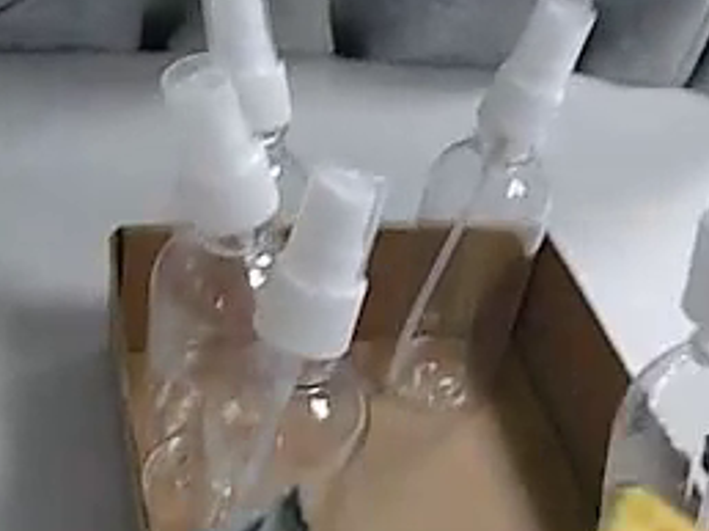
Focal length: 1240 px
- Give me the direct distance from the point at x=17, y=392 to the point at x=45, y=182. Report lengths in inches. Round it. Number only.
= 4
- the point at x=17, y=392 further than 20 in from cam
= No
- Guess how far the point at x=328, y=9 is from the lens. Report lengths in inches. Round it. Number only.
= 20
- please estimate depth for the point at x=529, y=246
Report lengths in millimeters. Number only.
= 398
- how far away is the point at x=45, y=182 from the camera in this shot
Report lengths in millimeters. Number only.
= 474
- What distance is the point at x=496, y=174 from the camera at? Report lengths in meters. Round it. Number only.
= 0.38
